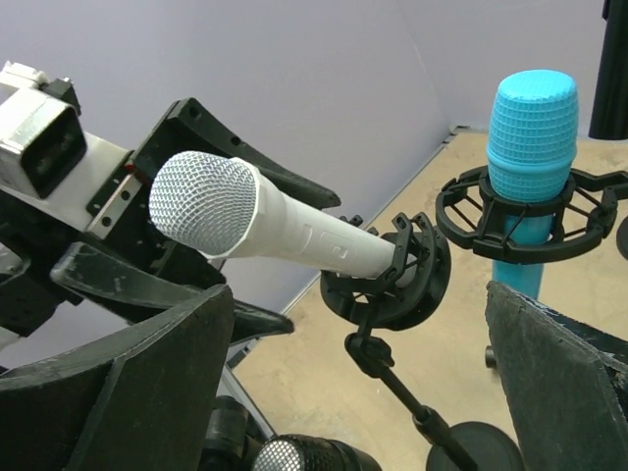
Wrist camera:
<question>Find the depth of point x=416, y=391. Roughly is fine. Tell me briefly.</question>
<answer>Depth: 557 millimetres.</answer>
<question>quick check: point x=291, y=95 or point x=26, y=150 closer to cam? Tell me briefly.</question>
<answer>Point x=26, y=150, it seems.</answer>
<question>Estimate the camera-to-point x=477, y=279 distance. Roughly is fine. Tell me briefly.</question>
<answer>629 millimetres.</answer>
